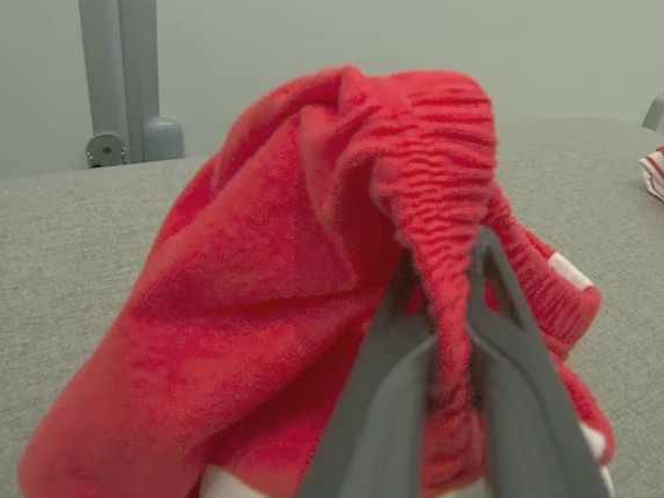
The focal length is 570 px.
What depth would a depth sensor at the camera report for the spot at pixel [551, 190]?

around 38.6 centimetres

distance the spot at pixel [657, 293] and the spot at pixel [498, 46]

around 59.9 centimetres

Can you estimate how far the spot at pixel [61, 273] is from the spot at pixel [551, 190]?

around 30.3 centimetres

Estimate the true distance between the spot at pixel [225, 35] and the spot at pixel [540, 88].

around 52.9 centimetres

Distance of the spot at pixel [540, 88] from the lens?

around 88.8 centimetres

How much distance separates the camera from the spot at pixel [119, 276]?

around 26.6 centimetres

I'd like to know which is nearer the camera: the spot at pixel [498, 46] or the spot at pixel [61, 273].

the spot at pixel [61, 273]

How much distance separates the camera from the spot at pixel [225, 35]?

around 63.2 centimetres

